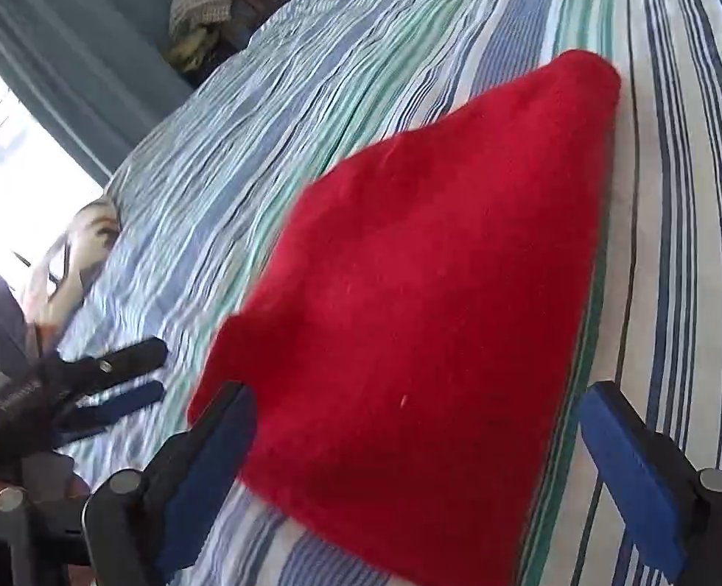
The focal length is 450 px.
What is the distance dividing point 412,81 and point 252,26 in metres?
1.981

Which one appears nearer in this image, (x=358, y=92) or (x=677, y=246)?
(x=677, y=246)

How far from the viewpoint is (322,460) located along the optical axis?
0.176m

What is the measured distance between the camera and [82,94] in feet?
5.050

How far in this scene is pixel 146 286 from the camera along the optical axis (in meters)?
0.510

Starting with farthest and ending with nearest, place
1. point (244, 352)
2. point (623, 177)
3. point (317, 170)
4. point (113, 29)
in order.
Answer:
1. point (113, 29)
2. point (317, 170)
3. point (244, 352)
4. point (623, 177)

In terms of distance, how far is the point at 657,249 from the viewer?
0.509 feet

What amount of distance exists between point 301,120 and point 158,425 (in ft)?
1.189

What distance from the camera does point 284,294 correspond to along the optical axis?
0.252 meters

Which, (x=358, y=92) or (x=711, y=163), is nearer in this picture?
(x=711, y=163)

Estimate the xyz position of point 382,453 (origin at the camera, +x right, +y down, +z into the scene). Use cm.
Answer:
(0.7, 6.1, 16.4)

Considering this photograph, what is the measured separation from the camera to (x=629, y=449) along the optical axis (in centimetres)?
7.8

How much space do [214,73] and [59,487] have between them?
131.4 centimetres

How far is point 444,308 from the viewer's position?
0.574ft

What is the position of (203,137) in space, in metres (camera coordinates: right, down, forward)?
(-0.297, -0.281, 0.769)

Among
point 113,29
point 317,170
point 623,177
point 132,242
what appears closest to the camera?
point 623,177

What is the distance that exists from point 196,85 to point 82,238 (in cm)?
143.2

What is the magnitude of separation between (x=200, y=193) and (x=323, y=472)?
0.481 metres

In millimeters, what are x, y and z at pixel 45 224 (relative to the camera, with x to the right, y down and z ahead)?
(-1546, -296, 1791)

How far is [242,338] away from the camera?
0.238 meters

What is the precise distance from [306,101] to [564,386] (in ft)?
1.599

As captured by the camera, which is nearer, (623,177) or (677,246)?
(677,246)

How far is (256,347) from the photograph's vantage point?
23.5 centimetres
